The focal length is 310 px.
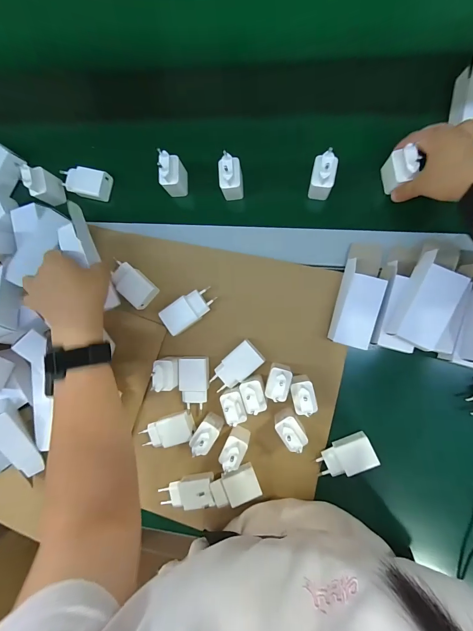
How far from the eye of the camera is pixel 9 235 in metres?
0.430

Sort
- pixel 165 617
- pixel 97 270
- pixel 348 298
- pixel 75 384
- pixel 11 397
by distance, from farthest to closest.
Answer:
pixel 11 397, pixel 348 298, pixel 97 270, pixel 75 384, pixel 165 617

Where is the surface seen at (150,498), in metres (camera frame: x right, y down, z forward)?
(-0.130, 0.276, 0.459)

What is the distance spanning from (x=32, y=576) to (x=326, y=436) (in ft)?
1.106

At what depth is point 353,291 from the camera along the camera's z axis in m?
0.384

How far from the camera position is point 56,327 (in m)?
0.304

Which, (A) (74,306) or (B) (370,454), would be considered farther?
(B) (370,454)

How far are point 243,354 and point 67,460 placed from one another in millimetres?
224

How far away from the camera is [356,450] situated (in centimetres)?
39.4

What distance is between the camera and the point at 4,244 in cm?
42.1

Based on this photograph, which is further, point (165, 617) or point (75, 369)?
point (75, 369)

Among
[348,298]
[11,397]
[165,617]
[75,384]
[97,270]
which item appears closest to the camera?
[165,617]

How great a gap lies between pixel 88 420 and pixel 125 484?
2.78 inches

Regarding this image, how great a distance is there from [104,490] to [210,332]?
9.69 inches

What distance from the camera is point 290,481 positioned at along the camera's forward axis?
427mm

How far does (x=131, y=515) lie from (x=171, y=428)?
0.138m

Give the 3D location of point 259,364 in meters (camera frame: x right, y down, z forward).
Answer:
(0.030, 0.065, 0.402)

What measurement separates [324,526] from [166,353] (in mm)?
286

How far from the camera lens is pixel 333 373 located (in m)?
0.424

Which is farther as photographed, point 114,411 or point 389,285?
point 389,285

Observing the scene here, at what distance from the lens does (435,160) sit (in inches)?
13.79

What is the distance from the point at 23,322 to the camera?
0.422 meters

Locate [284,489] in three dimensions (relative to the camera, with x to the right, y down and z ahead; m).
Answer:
(0.067, 0.242, 0.429)
